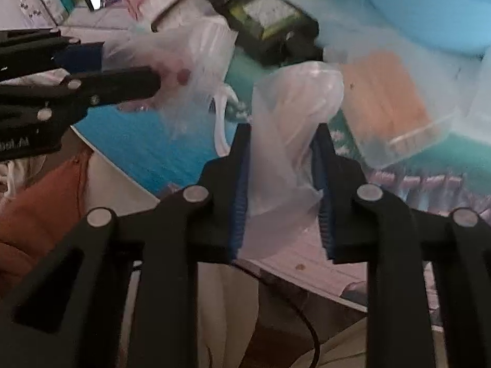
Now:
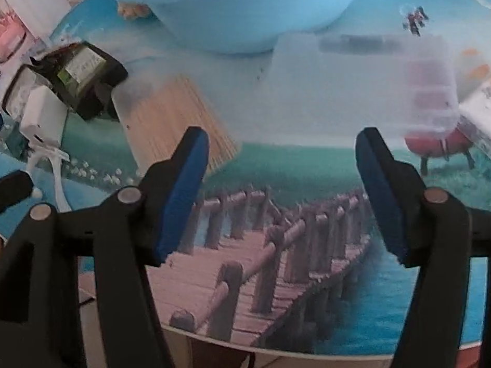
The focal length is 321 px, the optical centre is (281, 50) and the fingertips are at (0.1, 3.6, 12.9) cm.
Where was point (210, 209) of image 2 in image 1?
[410, 185]
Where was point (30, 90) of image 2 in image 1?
[200, 17]
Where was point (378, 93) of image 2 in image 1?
out of view
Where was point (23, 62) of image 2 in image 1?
out of view
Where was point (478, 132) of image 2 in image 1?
out of view
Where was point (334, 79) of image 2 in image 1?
out of view
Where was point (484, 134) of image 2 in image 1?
out of view
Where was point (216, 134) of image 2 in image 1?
[426, 117]
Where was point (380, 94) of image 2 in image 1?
out of view
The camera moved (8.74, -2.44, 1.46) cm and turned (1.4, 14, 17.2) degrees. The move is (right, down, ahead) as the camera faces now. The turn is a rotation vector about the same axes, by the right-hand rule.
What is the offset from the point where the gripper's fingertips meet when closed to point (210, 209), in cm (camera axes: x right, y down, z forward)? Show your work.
In image 1: (410, 185)
Lens distortion: too large to triangulate
Depth by eye ≈ 15.0 cm
Right of the camera ≈ -3.7 cm
Down from the camera ≈ 8.3 cm
From the fingertips = (right, down, depth) − fingertips = (-3.7, 8.3, 15.0) − (0.1, 3.6, 12.9) = (-3.8, 4.7, 2.1) cm
Between the fingers? no
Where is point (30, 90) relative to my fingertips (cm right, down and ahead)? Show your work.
In image 1: (200, 17)
Lens distortion: too large to triangulate
Depth by eye ≈ 21.3 cm
Right of the camera ≈ -21.6 cm
Down from the camera ≈ 3.5 cm
From the fingertips = (right, down, depth) − fingertips = (-21.6, 3.5, 21.3) − (0.1, 3.6, 12.9) = (-21.7, -0.1, 8.4) cm
Between the fingers? no
